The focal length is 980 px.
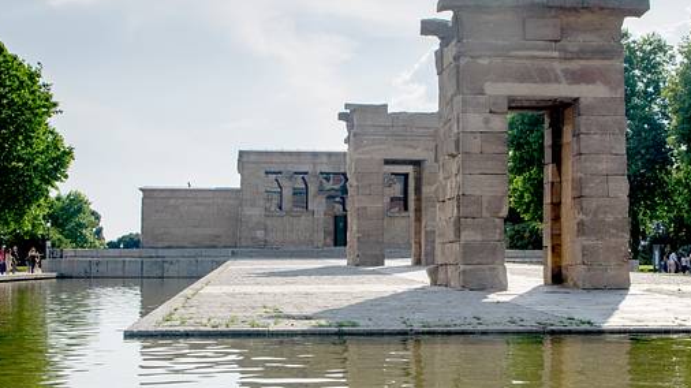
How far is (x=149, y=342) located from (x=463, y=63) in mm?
12854

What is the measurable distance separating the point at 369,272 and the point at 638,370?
26.3 metres

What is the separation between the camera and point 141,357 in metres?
10.5

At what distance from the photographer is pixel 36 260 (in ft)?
181

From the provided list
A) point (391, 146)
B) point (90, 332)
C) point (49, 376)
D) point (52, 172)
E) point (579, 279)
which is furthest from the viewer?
point (52, 172)

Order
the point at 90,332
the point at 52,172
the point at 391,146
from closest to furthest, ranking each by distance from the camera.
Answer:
the point at 90,332
the point at 391,146
the point at 52,172

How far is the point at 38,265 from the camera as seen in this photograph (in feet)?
208

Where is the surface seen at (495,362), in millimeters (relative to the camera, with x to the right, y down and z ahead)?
(1501, 1694, 9766)

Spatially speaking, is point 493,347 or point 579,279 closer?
point 493,347

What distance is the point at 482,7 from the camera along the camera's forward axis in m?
22.7

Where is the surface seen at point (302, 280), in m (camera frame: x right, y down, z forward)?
(-1.20, 2.44, 27.63)

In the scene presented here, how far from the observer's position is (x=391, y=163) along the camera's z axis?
43.4 m

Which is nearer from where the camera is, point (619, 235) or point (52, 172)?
point (619, 235)

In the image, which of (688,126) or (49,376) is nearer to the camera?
(49,376)

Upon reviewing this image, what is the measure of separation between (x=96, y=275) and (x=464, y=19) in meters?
34.9

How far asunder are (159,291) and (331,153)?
4793 cm

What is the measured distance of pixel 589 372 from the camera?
9.03m

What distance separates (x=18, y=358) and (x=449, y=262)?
14.6m

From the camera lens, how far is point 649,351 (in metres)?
10.7

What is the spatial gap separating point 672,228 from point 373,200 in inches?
733

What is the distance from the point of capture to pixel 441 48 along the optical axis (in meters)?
25.0

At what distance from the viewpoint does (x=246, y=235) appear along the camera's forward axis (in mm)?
78023

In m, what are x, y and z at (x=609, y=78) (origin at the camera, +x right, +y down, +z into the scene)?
(6.24, -2.73, 22.96)
